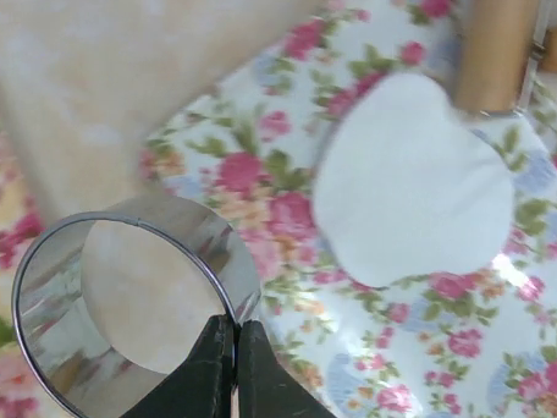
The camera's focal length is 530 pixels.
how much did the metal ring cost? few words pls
Can't tell from the photo.
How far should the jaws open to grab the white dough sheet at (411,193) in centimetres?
Around 10.8 centimetres
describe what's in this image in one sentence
A dark gripper holds a round metal ring cutter over a floral-patterned surface, with a flat white piece of what looks like dough and part of a wooden roller nearby.
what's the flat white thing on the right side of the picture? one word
Dough
